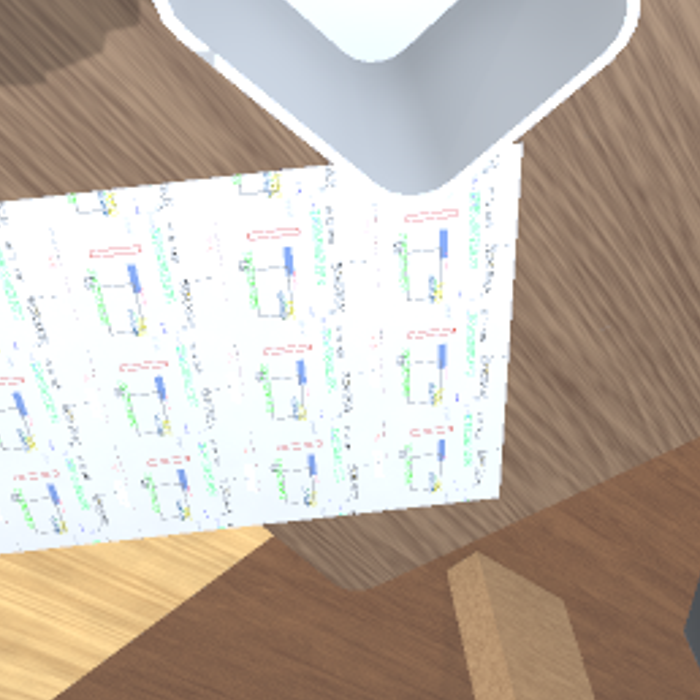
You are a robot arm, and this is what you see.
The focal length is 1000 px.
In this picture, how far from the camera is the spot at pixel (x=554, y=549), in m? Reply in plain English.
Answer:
Estimated at 1.78 m.
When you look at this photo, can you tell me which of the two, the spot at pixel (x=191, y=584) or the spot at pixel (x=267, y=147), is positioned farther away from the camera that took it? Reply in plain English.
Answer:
The spot at pixel (x=191, y=584) lies farther out.
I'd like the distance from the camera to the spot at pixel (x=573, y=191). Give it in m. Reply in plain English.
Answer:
The spot at pixel (x=573, y=191) sits about 0.39 m away.
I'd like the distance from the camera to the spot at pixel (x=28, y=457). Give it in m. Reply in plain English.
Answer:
Somewhere near 0.46 m.
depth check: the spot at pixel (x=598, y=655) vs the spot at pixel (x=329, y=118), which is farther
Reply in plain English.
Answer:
The spot at pixel (x=598, y=655) is deeper.
